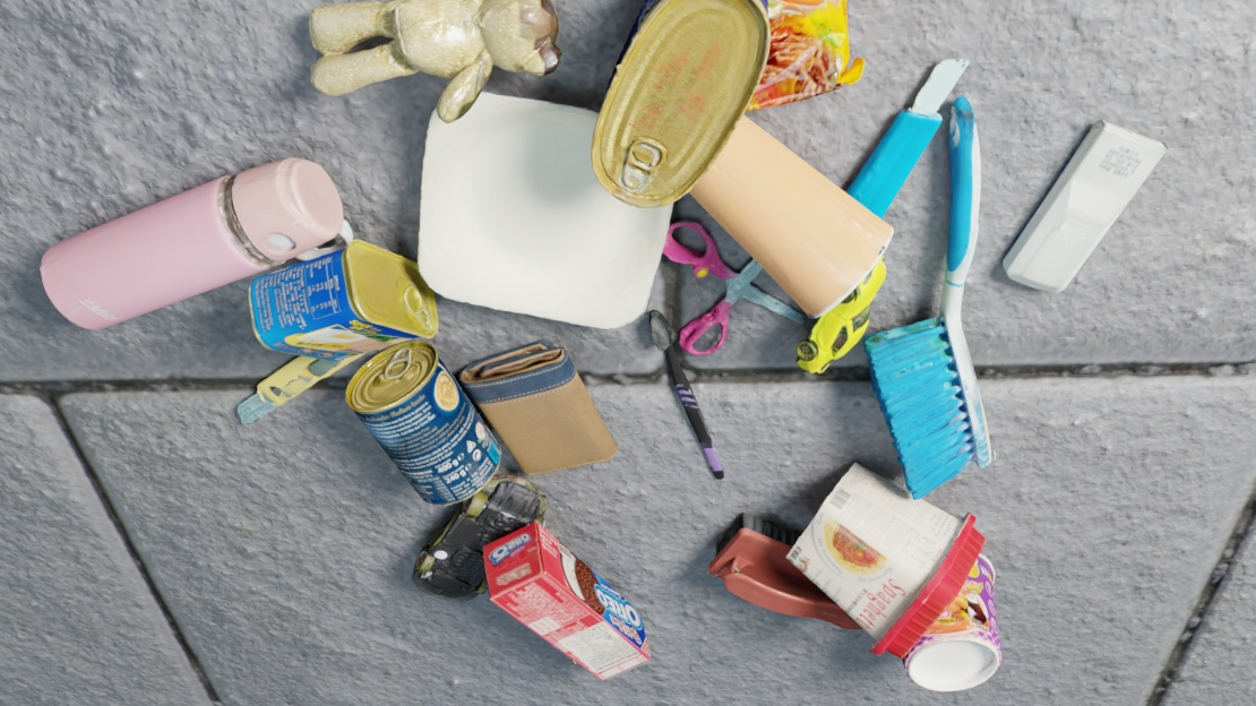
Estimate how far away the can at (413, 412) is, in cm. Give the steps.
Endpoints: (373, 354), (479, 489)
Real span ≈ 13.2 cm
Span in the image = √((479 - 373)² + (489 - 354)²) = 172 px
Focal length ≈ 1040 px
Distance = focal length · real span / span in the image = 1040 · 13.2 / 172 = 79.8 cm
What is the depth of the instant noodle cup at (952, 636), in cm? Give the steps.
Endpoints: (993, 567), (911, 679)
Real span ≈ 12.6 cm
Span in the image = √((993 - 911)² + (679 - 567)²) = 139 px
Distance = focal length · real span / span in the image = 1040 · 12.6 / 139 = 94.3 cm
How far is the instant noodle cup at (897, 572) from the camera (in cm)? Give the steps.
Endpoints: (971, 515), (875, 653)
Real span ≈ 13.9 cm
Span in the image = √((971 - 875)² + (653 - 515)²) = 168 px
Distance = focal length · real span / span in the image = 1040 · 13.9 / 168 = 86.0 cm
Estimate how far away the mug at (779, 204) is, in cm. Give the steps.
Endpoints: (710, 165), (862, 281)
Real span ≈ 12.3 cm
Span in the image = √((862 - 710)² + (281 - 165)²) = 191 px
Distance = focal length · real span / span in the image = 1040 · 12.3 / 191 = 67.0 cm
